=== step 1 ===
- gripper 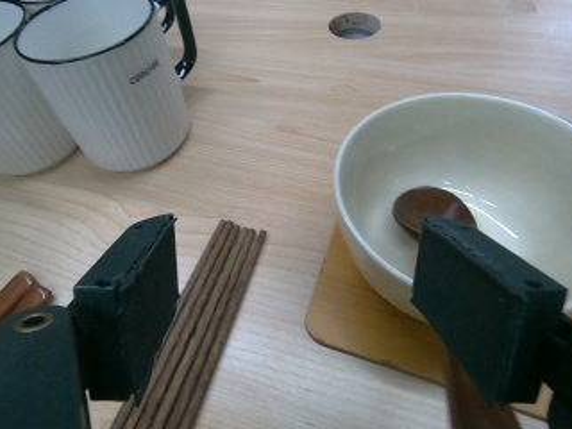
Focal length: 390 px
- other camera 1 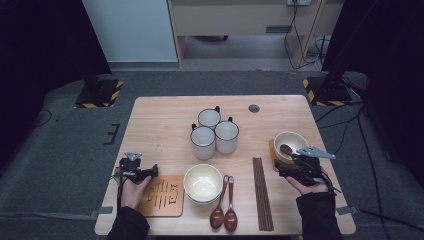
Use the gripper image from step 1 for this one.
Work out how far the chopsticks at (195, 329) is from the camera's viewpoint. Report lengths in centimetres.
20.8
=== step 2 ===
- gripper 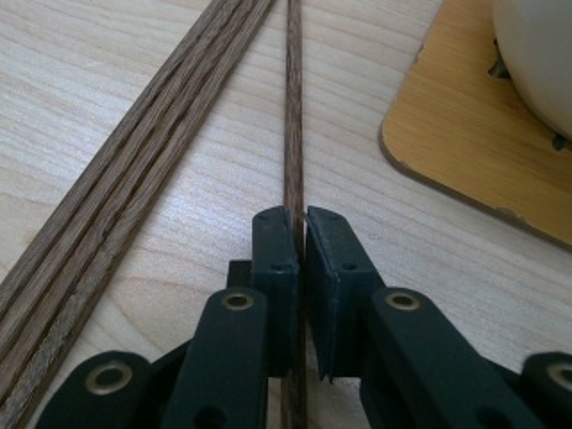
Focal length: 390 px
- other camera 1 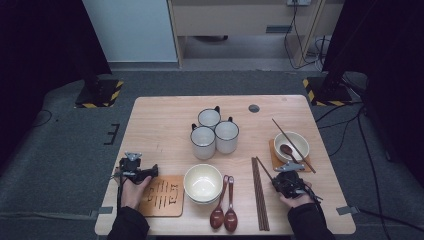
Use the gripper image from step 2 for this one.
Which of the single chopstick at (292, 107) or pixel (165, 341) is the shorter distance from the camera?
pixel (165, 341)
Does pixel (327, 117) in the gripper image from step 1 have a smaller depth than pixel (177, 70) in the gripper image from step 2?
No
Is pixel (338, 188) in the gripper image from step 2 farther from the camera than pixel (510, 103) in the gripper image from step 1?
No
